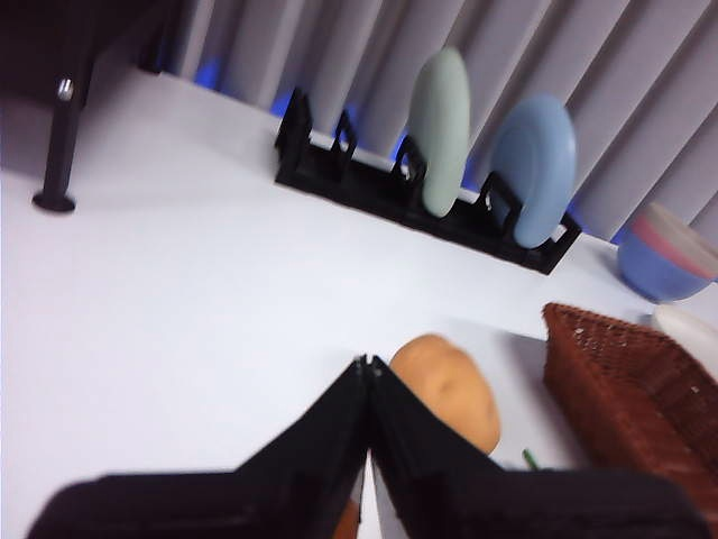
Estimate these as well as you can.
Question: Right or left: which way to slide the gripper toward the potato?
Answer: Right.

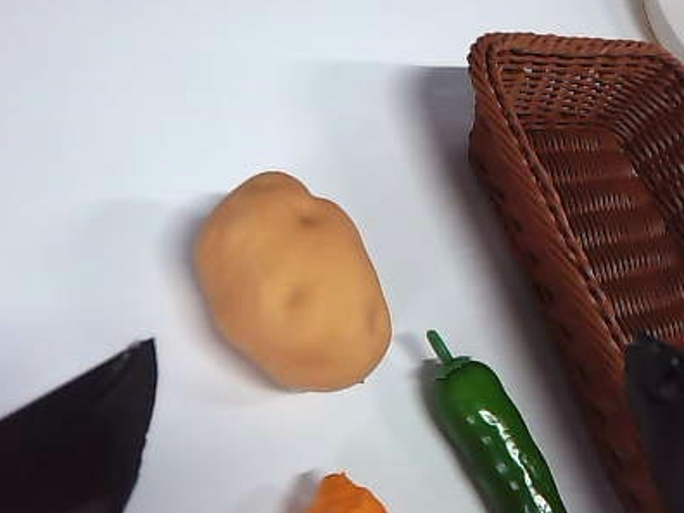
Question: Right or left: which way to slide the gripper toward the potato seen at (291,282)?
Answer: Left.

